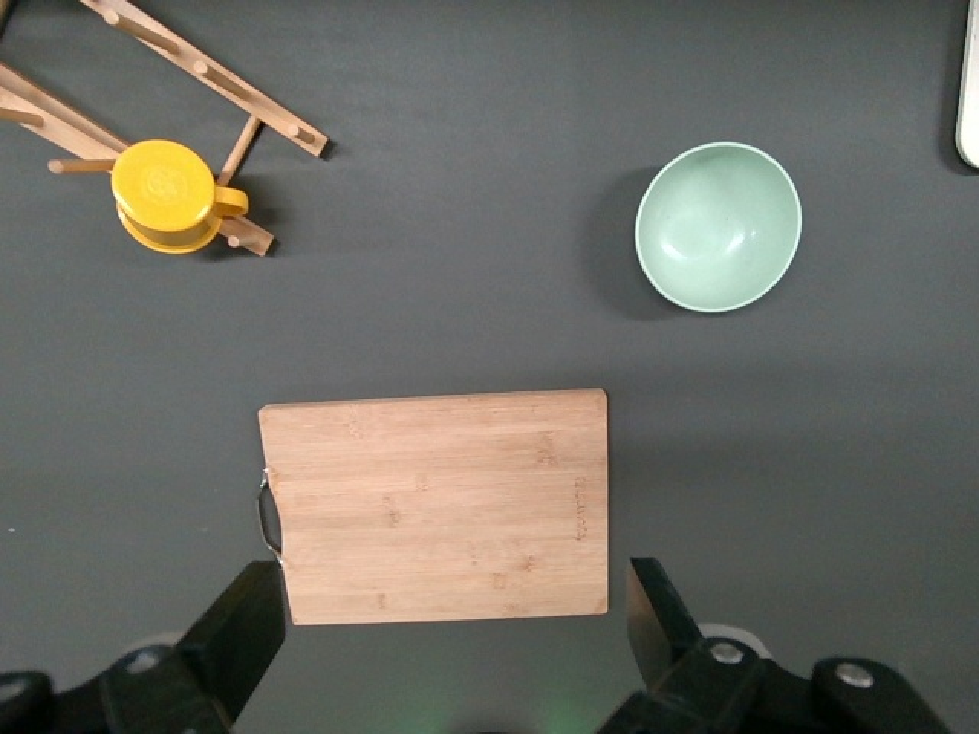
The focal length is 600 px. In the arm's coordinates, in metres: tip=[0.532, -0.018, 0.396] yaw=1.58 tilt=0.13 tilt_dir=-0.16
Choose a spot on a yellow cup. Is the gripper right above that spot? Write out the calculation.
Yellow cup: at (172, 205)
Where the gripper would land: (492, 348)
Gap right in the picture ~ -0.228 m
Gap up in the picture ~ 0.128 m
Picture right, in the arm's axes = (cos(yaw), sin(yaw)) = (cos(1.58), sin(1.58)) = (-0.009, 1.000)
Picture up, in the arm's axes = (-sin(yaw), cos(yaw)) = (-1.000, -0.009)
Move = gap right * picture right + gap up * picture up = -0.228 * (-0.009, 1.000) + 0.128 * (-1.000, -0.009) = (-0.126, -0.229) m
Goal = tip + move = (0.532, -0.018) + (-0.126, -0.229) = (0.406, -0.247) m
Length of the move = sqrt((-0.126)**2 + (-0.229)**2) = 0.261 m
Lined up (within 0.02 m)? 0.261 >= 0.02, so no
